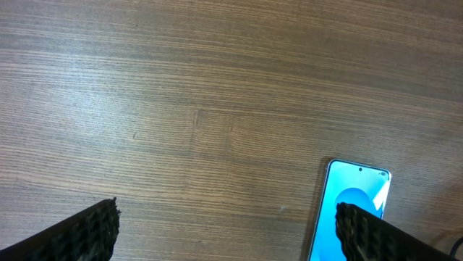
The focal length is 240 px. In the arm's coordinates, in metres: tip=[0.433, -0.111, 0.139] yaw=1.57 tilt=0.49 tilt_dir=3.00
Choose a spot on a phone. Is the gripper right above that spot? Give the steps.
Phone: pixel (357, 182)
Spot straight below the gripper: (219, 168)
Error right in the image ~ 0.147 m
Error up in the image ~ -0.013 m
Image right, in the arm's axes = (cos(yaw), sin(yaw)) = (cos(1.57), sin(1.57)) = (0.001, 1.000)
Image up, in the arm's axes = (-sin(yaw), cos(yaw)) = (-1.000, 0.001)
Move = error right * image right + error up * image up = 0.147 * (0.001, 1.000) + (-0.013) * (-1.000, 0.001) = (0.013, 0.147) m
Target = tip + move = (0.433, -0.111) + (0.013, 0.147) = (0.446, 0.036) m
Distance to move = sqrt(0.013**2 + 0.147**2) = 0.148 m
Lined up (within 0.02 m)? 0.148 >= 0.02, so no
